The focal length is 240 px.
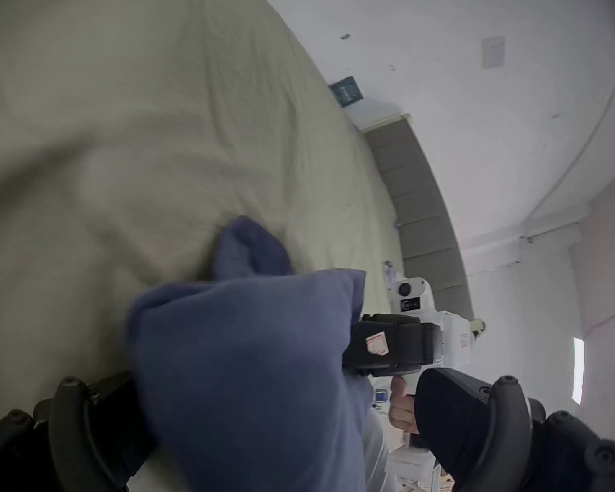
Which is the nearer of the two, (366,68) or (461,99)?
(366,68)

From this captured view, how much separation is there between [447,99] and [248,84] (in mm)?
1514

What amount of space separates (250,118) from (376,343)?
0.210m

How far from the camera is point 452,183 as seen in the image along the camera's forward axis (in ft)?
4.956

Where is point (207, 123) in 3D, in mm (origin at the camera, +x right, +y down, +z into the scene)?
(-65, -83, 137)

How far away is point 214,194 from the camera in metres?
0.129

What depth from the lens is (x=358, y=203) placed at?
1.996ft

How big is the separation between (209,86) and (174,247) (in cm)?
13.8

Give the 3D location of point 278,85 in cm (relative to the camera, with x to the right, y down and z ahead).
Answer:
(-4.1, -25.0, 31.6)

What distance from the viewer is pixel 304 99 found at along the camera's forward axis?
17.80 inches

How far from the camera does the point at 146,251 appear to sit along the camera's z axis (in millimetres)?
80

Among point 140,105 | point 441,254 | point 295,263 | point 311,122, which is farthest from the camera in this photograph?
point 441,254

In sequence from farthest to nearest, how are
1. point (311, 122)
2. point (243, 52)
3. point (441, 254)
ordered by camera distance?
point (441, 254), point (311, 122), point (243, 52)

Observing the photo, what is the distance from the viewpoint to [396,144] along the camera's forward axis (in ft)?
3.723

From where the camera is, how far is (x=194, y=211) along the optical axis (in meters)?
0.111

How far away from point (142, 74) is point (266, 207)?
129 millimetres

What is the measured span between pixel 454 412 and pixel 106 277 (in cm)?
12.5

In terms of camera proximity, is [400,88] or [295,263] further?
[400,88]

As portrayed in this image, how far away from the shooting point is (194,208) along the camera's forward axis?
11.2 centimetres

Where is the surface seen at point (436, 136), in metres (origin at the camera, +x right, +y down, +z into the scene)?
(0.891, -0.760, 1.391)

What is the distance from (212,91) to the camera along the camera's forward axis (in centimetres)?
15.1

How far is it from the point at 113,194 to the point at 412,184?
3.848ft

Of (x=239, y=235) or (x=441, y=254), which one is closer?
(x=239, y=235)
